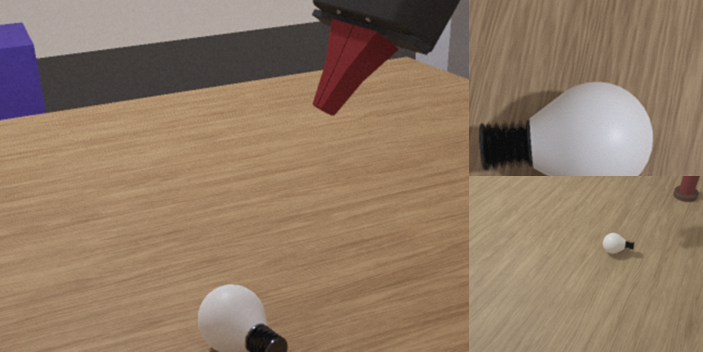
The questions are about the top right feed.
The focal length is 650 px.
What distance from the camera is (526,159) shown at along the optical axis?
33.5 centimetres

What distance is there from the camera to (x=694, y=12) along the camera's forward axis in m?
0.40

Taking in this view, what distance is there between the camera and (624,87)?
0.38 metres

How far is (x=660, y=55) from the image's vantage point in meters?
0.39
